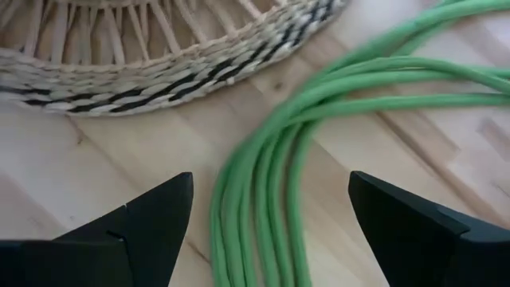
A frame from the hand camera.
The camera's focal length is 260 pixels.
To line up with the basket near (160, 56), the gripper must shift left.
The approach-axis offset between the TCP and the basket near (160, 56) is 71 millimeters.
